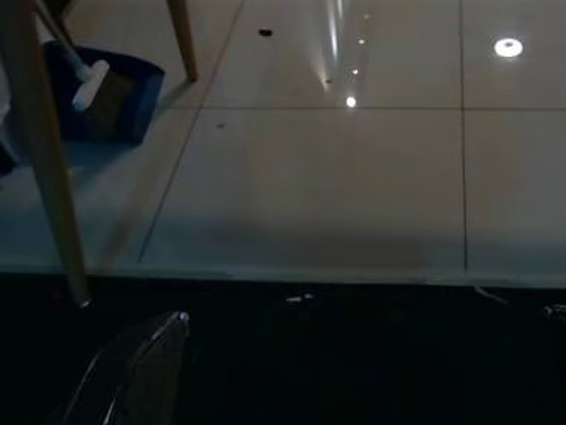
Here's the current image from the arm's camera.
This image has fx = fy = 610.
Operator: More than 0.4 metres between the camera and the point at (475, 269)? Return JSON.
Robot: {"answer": true}
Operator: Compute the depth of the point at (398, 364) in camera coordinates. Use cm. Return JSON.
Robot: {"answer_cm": 89.2}
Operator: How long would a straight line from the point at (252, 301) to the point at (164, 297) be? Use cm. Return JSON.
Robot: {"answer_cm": 15.5}
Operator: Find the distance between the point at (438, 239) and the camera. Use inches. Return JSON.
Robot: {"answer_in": 41.0}
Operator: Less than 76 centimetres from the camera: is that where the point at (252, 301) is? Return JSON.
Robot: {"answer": false}
